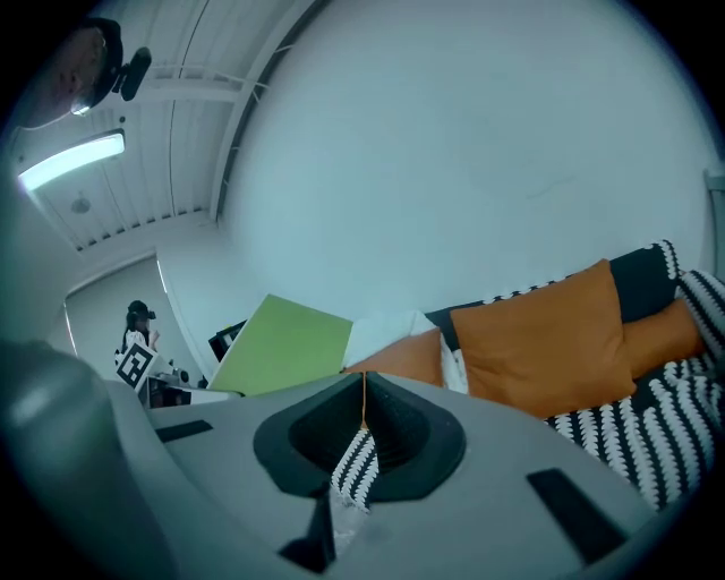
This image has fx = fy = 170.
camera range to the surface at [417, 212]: 607 millimeters
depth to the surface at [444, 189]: 520 millimeters
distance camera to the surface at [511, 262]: 469 millimeters
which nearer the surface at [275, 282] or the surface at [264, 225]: the surface at [264, 225]
